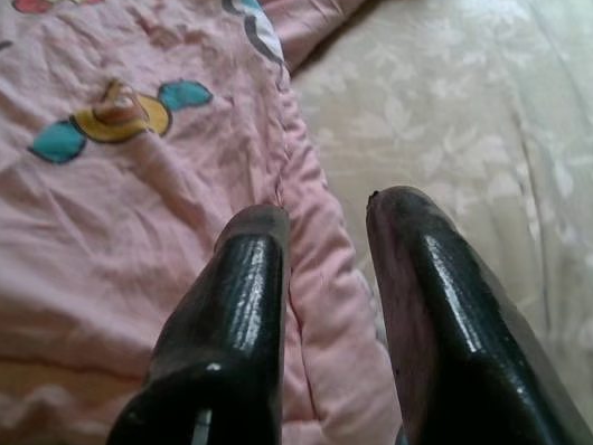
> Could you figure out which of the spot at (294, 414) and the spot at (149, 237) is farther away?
spot at (149, 237)
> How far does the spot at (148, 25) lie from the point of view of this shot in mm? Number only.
435
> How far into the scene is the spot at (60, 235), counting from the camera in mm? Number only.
283
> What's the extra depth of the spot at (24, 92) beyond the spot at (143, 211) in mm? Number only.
67
